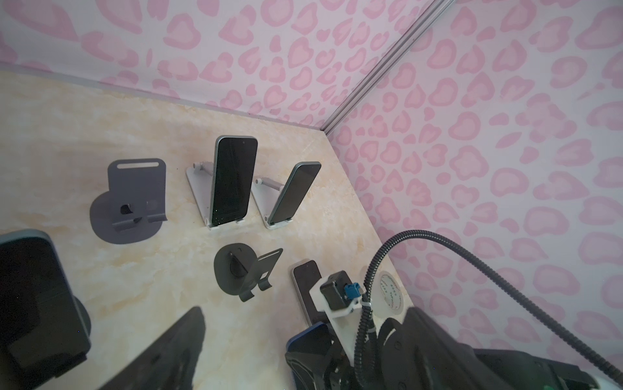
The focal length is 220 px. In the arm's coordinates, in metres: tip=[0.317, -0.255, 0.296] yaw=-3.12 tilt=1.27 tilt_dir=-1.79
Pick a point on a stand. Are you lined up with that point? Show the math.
Stand: at (126, 213)
Spot straight below the gripper: (163, 369)
Offset right in the image ≈ -0.108 m
Offset up in the image ≈ 0.140 m
Image right, in the arm's axes = (cos(yaw), sin(yaw)) = (cos(-3.12), sin(-3.12)) = (-1.000, -0.022)
Image up, in the arm's axes = (-sin(yaw), cos(yaw)) = (0.022, -1.000)
Move = offset right * image right + offset up * image up = -0.108 * (-1.000, -0.022) + 0.140 * (0.022, -1.000) = (0.111, -0.138) m
Goal = tip + move = (0.317, -0.255) + (0.111, -0.138) = (0.428, -0.393) m
Length of the move = sqrt(0.111^2 + (-0.138)^2) = 0.177 m
Lined up (within 0.02 m)? 0.177 >= 0.02, so no
